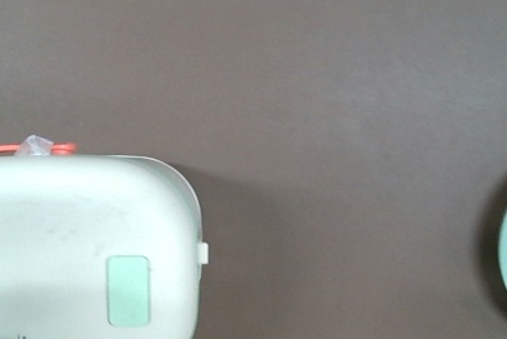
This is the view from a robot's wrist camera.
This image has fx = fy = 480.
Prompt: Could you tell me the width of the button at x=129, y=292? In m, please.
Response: From the image, the width of the button at x=129, y=292 is estimated at 0.026 m.

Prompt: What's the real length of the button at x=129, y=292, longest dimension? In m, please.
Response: The estimated length of the button at x=129, y=292 is 0.045 m.

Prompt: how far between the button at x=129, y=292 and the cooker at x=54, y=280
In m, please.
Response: The vector from the button at x=129, y=292 to the cooker at x=54, y=280 has a length of 0.046 m.

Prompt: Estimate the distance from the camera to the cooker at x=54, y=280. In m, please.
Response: The cooker at x=54, y=280 sits 0.295 m from the camera.

